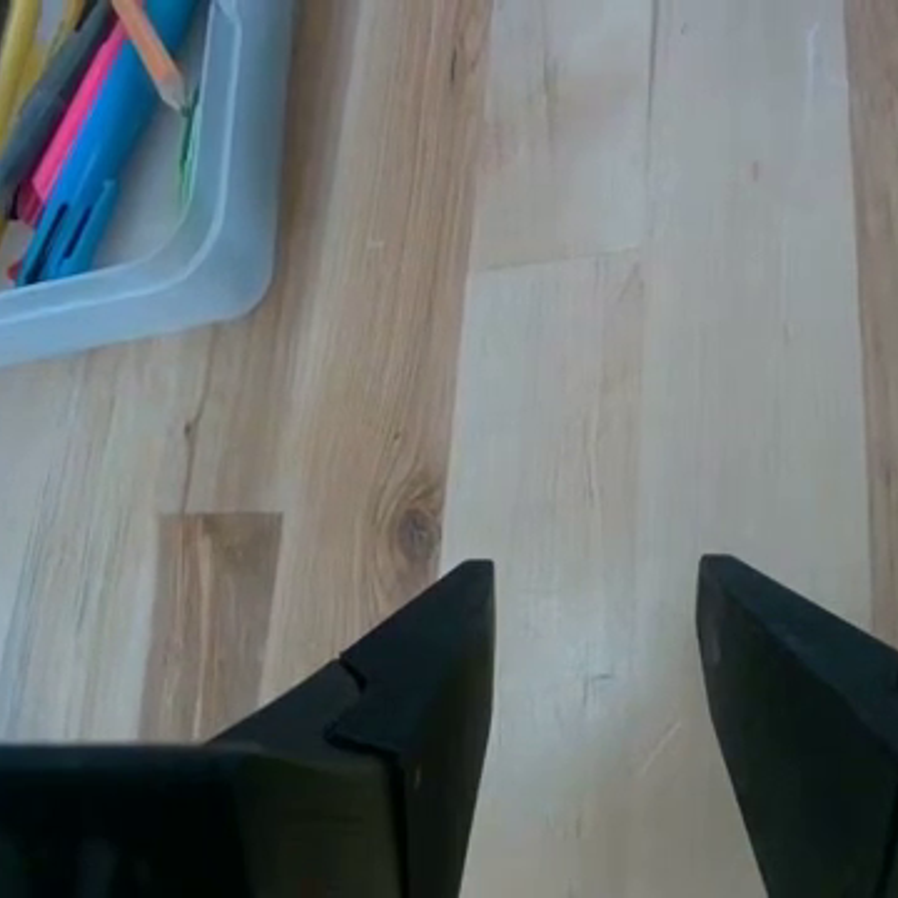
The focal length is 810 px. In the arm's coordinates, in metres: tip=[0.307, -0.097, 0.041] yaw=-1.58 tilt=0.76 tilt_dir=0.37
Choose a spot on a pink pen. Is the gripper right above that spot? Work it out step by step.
Pink pen: at (36, 190)
Going straight down, the gripper lands at: (670, 643)
Error right in the image ≈ -0.181 m
Error up in the image ≈ 0.139 m
Image right, in the arm's axes = (cos(yaw), sin(yaw)) = (cos(-1.58), sin(-1.58)) = (-0.009, -1.000)
Image up, in the arm's axes = (-sin(yaw), cos(yaw)) = (1.000, -0.009)
Move = error right · image right + error up · image up = -0.181 · (-0.009, -1.000) + 0.139 · (1.000, -0.009) = (0.141, 0.180) m
New position = tip + move = (0.307, -0.097) + (0.141, 0.180) = (0.448, 0.083) m
Distance to move = √(0.141² + 0.180²) = 0.229 m
Lined up (within 0.02 m)? 0.229 ≥ 0.02, so no
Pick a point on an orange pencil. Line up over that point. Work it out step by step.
Orange pencil: at (163, 88)
Going straight down, the gripper lands at: (670, 643)
Error right in the image ≈ -0.134 m
Error up in the image ≈ 0.162 m
Image right, in the arm's axes = (cos(yaw), sin(yaw)) = (cos(-1.58), sin(-1.58)) = (-0.009, -1.000)
Image up, in the arm's axes = (-sin(yaw), cos(yaw)) = (1.000, -0.009)
Move = error right · image right + error up · image up = -0.134 · (-0.009, -1.000) + 0.162 · (1.000, -0.009) = (0.163, 0.133) m
New position = tip + move = (0.307, -0.097) + (0.163, 0.133) = (0.470, 0.036) m
Distance to move = √(0.163² + 0.133²) = 0.210 m
Already lined up (within 0.02 m)? 0.210 ≥ 0.02, so no
